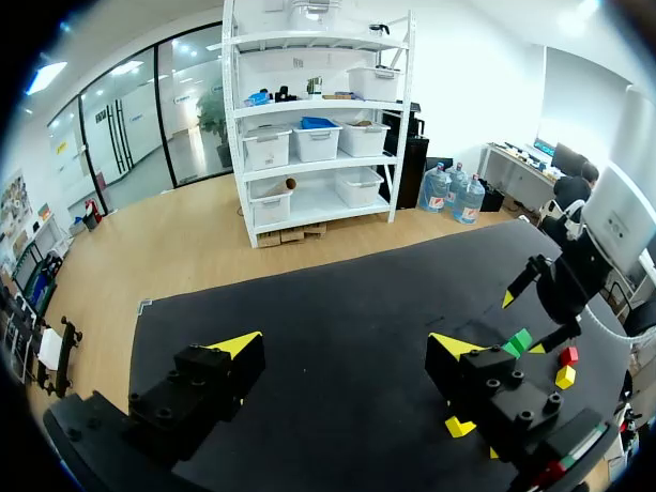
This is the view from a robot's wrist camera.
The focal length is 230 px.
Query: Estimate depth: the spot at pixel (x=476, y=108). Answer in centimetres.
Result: 173.5 cm.
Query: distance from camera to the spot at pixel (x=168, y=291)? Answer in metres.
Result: 1.297 m.
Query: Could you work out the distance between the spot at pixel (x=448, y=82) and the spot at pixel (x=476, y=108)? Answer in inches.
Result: 19.2 in.
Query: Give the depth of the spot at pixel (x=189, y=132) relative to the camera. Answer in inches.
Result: 89.0 in.
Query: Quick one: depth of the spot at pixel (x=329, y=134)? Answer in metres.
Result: 1.286 m.
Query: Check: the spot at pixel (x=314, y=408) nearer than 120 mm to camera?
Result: No.
